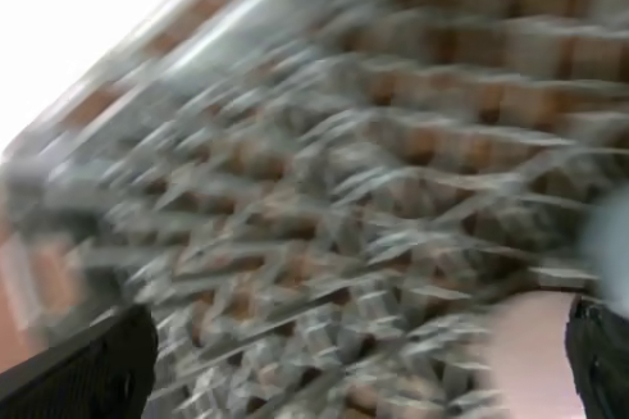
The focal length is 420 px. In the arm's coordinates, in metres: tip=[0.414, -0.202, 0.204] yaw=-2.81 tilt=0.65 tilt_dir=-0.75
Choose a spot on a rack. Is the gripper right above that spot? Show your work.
Rack: at (332, 188)
Going straight down, the gripper lands at: (454, 276)
Error right in the image ≈ -0.090 m
Error up in the image ≈ 0.063 m
Image right, in the arm's axes = (cos(yaw), sin(yaw)) = (cos(-2.81), sin(-2.81)) = (-0.946, -0.326)
Image up, in the arm's axes = (-sin(yaw), cos(yaw)) = (0.326, -0.946)
Move = error right · image right + error up · image up = -0.090 · (-0.946, -0.326) + 0.063 · (0.326, -0.946) = (0.106, -0.030) m
New position = tip + move = (0.414, -0.202) + (0.106, -0.030) = (0.520, -0.232) m
Distance to move = √(0.106² + (-0.030)²) = 0.110 m
Lined up (within 0.02 m)? 0.110 ≥ 0.02, so no
